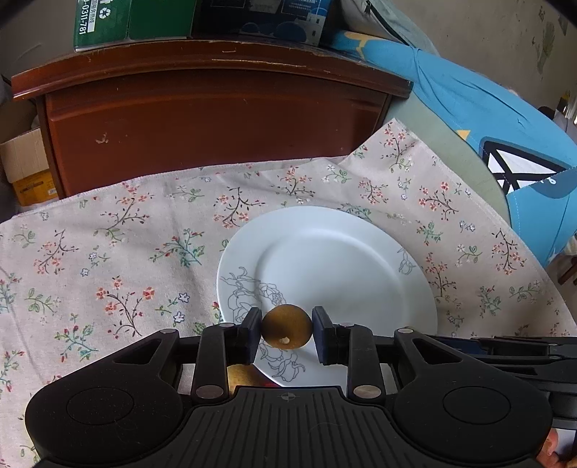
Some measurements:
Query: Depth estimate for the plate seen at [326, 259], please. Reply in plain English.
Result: The plate seen at [326, 259] sits 263 mm from the camera.
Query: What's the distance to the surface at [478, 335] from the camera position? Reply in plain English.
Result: In this image, the depth of the surface at [478, 335] is roughly 237 mm.
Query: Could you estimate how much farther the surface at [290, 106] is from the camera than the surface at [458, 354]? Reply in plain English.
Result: Along the optical axis, the surface at [290, 106] is offset behind the surface at [458, 354] by 224 mm.
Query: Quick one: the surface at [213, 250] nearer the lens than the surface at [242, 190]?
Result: Yes
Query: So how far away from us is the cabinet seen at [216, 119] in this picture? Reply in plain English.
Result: The distance between the lens and the cabinet seen at [216, 119] is 267 mm.
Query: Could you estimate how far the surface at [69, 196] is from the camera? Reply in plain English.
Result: In camera coordinates, the surface at [69, 196] has a depth of 236 mm.
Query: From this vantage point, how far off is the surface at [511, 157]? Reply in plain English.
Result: From the lens, the surface at [511, 157] is about 220 mm away.
